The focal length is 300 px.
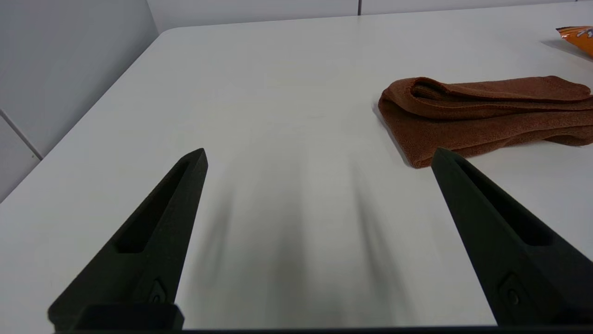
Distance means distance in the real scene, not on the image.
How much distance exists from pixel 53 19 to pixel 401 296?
0.436 metres

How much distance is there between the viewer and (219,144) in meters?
0.291

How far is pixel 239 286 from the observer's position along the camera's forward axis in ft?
0.599

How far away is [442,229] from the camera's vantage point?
20.4 centimetres

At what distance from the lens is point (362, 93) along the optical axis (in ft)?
1.142

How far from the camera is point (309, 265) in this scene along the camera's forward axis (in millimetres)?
191

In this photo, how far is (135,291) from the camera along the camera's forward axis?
0.064 m

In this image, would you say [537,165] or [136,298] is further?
[537,165]

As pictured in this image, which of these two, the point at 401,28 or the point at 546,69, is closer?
the point at 546,69

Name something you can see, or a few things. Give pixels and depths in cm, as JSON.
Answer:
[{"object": "towel", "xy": [487, 116], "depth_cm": 25.3}, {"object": "cookie", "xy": [576, 34], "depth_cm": 38.3}]

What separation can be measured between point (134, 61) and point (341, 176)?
1.423ft

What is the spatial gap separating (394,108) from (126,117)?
29.5 centimetres

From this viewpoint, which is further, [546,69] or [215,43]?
[215,43]

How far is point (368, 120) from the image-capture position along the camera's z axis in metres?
0.307

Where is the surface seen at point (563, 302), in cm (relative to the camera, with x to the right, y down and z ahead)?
(5.4, 2.7, 6.1)

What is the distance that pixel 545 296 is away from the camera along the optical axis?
65mm

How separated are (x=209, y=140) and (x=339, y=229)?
0.534 ft

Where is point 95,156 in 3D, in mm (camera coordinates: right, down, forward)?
(-200, -14, 289)
